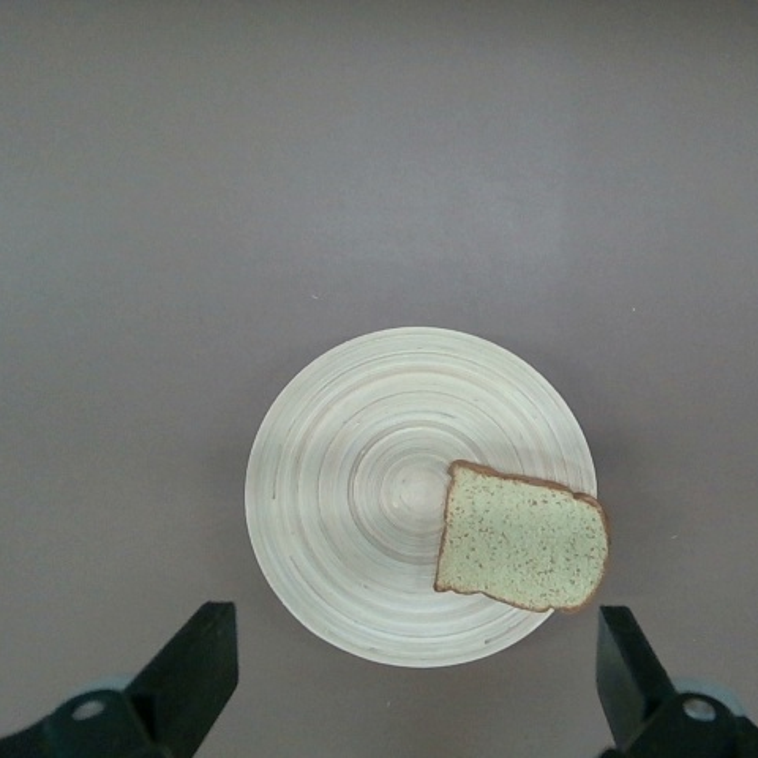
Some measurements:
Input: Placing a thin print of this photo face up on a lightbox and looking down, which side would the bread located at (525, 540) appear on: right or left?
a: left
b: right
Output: b
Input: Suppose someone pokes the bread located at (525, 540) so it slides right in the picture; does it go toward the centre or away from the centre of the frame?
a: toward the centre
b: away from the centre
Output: b
